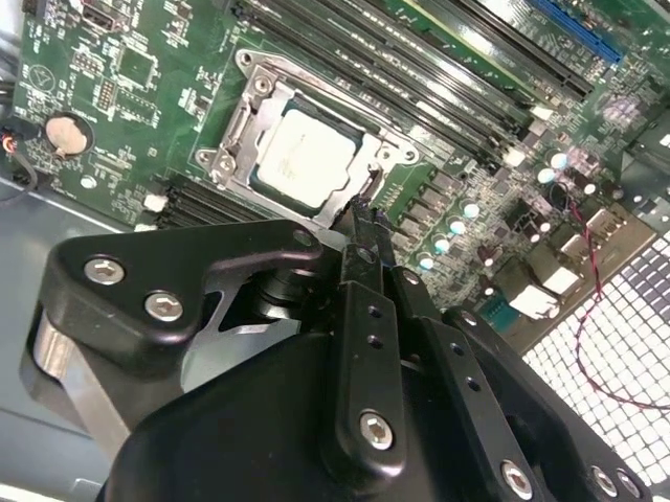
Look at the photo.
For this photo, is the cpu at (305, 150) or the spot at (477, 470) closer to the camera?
spot at (477, 470)
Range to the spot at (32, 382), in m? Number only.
0.076
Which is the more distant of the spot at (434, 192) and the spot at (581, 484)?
spot at (434, 192)
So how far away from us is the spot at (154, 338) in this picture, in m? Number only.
0.064
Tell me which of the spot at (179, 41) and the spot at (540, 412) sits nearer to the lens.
spot at (540, 412)
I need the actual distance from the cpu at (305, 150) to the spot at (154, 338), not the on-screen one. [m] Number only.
0.159
